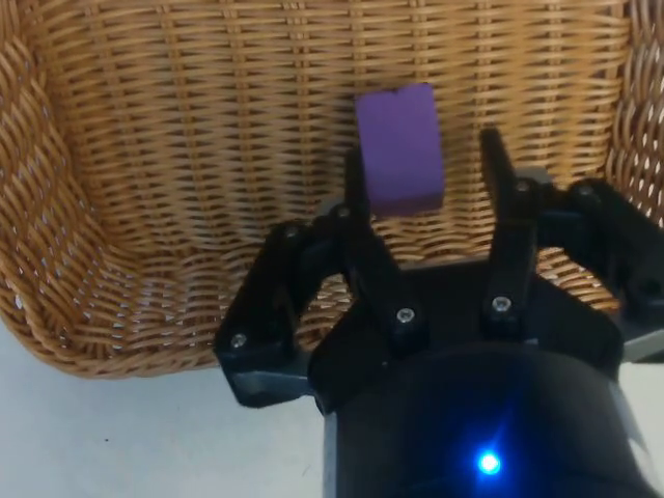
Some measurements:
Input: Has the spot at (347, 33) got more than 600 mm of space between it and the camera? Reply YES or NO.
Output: NO
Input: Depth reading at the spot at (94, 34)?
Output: about 246 mm
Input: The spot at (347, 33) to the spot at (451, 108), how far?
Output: about 56 mm
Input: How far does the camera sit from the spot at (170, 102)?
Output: about 263 mm
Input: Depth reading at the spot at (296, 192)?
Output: about 293 mm
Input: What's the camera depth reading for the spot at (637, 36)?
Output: about 256 mm
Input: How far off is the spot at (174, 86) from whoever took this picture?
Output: about 259 mm
